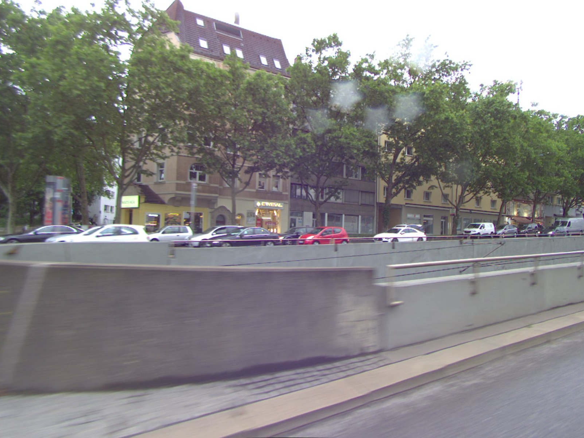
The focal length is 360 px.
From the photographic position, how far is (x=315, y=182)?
4220 cm

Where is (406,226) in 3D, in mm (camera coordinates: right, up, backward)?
(8936, -593, -28241)

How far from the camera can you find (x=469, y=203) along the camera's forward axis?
5597cm

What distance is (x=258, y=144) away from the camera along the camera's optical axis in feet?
88.2

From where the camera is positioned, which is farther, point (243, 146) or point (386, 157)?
point (386, 157)

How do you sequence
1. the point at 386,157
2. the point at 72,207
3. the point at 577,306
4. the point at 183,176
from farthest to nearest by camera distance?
the point at 72,207
the point at 386,157
the point at 183,176
the point at 577,306

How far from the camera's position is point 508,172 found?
43468 millimetres

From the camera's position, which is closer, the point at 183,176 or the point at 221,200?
the point at 183,176

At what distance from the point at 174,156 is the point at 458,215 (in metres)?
42.5

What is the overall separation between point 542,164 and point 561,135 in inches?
280

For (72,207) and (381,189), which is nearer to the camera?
(381,189)

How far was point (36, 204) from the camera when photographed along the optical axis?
47.5m

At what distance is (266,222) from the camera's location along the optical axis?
39333 mm

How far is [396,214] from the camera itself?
162 ft

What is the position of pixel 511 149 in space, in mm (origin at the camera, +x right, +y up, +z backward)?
(24596, 7519, -40336)

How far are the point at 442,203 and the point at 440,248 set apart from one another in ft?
122

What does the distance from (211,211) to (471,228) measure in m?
30.0

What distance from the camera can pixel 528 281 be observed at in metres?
5.61

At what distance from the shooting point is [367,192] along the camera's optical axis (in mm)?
46284

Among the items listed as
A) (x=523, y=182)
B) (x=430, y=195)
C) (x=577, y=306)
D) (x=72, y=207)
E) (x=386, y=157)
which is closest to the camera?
(x=577, y=306)

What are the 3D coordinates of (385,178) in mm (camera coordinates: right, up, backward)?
(10384, 4337, -39812)

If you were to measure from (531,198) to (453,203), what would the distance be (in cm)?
1921

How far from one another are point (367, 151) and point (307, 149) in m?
7.81
